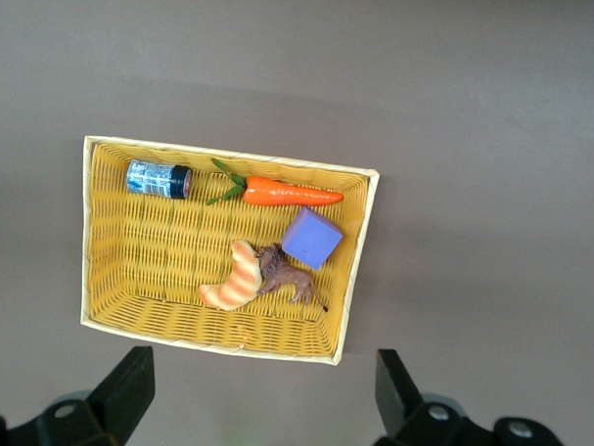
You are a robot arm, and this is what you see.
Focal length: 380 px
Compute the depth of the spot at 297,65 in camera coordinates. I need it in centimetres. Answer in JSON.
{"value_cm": 53.2}
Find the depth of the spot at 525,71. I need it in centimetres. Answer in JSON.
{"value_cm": 53.5}
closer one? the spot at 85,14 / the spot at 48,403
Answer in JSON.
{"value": "spot at 85,14"}
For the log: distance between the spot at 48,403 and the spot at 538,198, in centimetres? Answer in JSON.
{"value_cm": 87.7}
